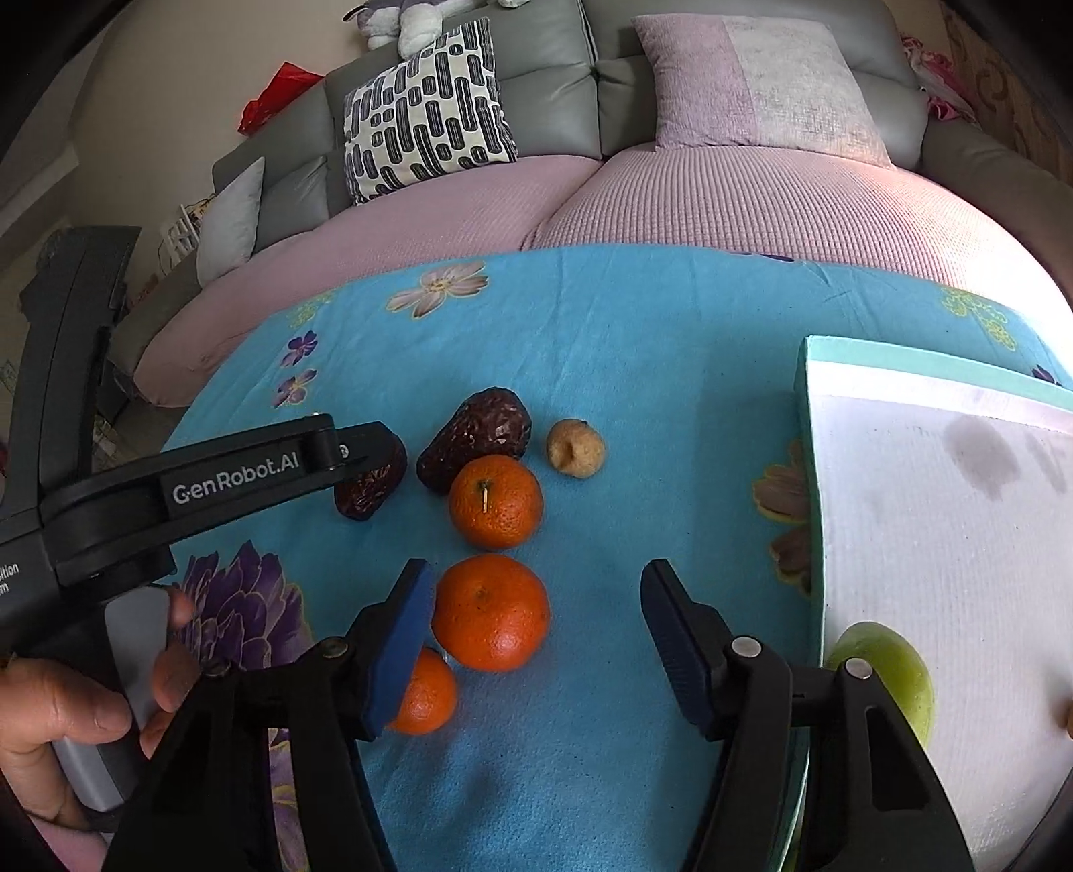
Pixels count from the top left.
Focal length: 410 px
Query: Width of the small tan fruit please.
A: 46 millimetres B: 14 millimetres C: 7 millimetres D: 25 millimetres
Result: D
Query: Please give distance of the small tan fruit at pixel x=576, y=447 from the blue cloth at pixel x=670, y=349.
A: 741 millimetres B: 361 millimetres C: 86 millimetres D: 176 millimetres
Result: C
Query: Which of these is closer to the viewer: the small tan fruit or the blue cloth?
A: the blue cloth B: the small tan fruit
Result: B
